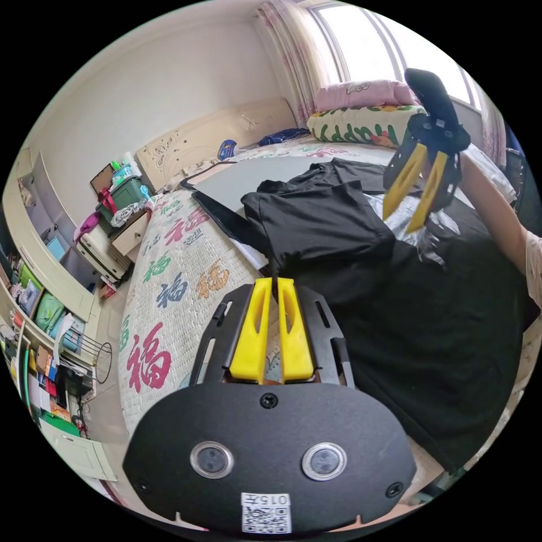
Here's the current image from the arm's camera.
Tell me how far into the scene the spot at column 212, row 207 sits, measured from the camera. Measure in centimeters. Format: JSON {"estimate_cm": 53.2}
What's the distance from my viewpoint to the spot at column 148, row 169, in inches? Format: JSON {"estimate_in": 53.0}
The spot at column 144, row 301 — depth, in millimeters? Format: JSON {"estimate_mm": 337}
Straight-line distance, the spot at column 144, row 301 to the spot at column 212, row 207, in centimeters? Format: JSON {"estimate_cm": 39.4}
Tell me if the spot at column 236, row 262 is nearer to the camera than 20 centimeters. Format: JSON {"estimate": false}
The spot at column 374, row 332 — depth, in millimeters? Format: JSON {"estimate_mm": 160}
